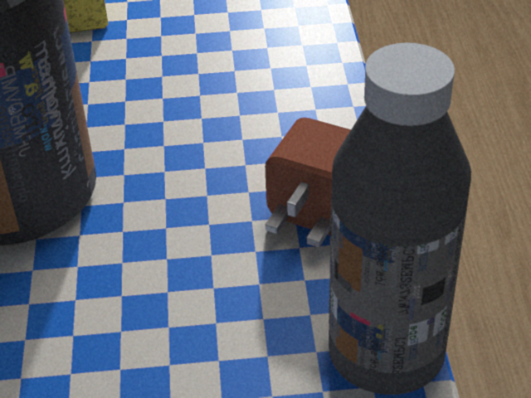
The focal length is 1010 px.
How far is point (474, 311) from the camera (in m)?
1.610
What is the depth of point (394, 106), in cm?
33.8
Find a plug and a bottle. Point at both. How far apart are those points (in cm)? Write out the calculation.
Plug: at (303, 177), depth ~ 47.7 cm
Bottle: at (397, 224), depth ~ 35.9 cm
Difference in the image plane ~ 3.5 cm
Depth difference = 47.7 - 35.9 = 11.8 cm
Straight-line distance = sqrt(difference in the image plane**2 + depth difference**2) = sqrt(3.5**2 + 11.8**2) = 12.3 cm
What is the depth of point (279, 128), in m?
0.559
